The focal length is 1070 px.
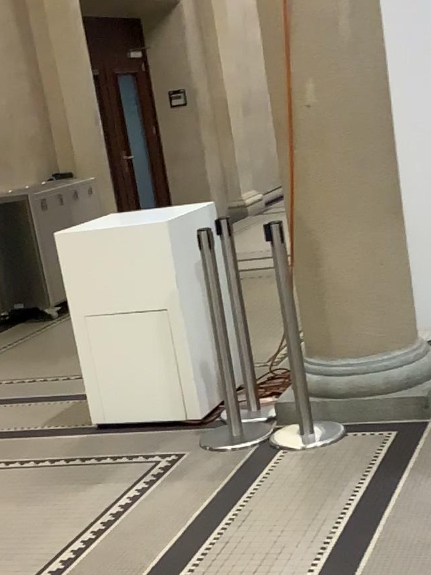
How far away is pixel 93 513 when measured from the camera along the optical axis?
412 cm

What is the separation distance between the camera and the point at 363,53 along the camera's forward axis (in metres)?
4.58

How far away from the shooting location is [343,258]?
15.3 ft

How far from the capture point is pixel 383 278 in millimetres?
4714

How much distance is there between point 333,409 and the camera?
16.0 feet
